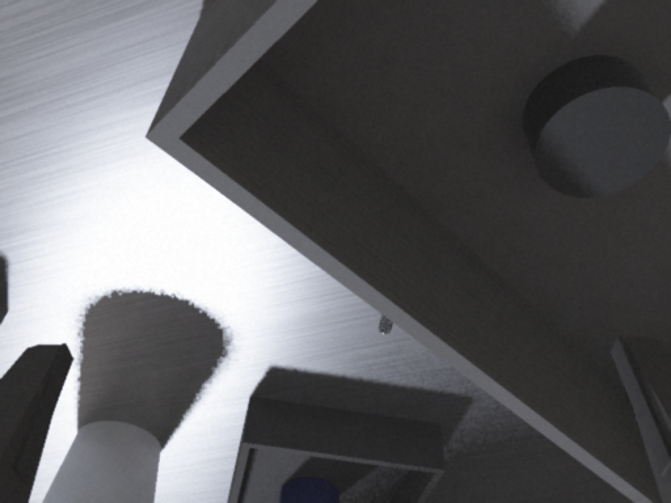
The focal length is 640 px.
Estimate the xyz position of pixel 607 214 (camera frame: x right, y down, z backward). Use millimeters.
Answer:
(104, -14, -243)

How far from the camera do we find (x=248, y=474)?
15.15 inches

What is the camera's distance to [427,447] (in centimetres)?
33.5

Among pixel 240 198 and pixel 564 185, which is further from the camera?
pixel 564 185

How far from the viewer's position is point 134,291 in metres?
0.284

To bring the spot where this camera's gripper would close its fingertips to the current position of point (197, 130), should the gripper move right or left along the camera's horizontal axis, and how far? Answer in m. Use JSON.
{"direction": "left", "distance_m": 0.035}

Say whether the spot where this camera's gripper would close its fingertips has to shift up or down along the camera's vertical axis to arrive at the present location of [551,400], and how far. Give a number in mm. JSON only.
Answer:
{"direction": "down", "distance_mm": 38}

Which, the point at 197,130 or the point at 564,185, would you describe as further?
the point at 564,185

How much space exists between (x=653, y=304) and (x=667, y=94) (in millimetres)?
104

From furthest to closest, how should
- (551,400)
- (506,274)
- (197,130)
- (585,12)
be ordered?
(506,274) > (551,400) > (585,12) > (197,130)

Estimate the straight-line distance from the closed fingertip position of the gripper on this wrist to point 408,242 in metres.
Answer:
0.103

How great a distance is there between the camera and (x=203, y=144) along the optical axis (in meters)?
0.155

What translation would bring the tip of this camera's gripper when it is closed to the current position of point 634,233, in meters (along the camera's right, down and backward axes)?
(0.116, -0.024, -0.133)

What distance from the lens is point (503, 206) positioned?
24.2 cm

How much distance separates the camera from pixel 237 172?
16.0cm

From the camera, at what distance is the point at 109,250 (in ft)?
0.877

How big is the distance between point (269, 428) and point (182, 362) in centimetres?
5.5

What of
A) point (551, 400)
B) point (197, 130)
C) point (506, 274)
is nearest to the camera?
point (197, 130)

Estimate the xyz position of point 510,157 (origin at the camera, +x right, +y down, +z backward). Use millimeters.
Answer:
(62, -33, -227)

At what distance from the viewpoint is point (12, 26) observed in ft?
0.665

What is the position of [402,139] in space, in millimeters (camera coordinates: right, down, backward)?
(24, -39, -223)

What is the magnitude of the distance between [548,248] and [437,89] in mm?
86

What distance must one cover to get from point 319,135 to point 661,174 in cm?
12.5

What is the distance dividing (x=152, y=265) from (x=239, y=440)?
140mm

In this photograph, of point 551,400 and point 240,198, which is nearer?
point 240,198

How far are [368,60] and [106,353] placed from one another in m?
0.199

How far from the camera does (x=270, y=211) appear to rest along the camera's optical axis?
16.3 centimetres
